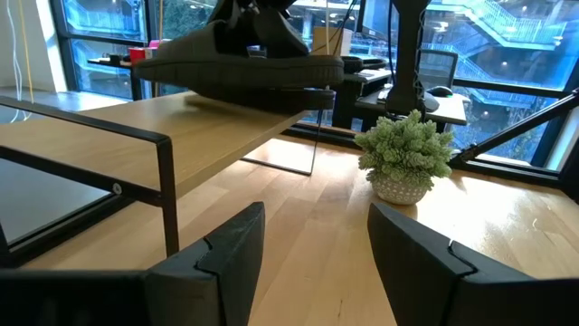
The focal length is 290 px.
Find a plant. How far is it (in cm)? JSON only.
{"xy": [407, 155], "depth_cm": 43.9}
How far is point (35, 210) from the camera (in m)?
0.363
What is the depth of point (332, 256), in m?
0.352
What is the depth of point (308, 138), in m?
0.778
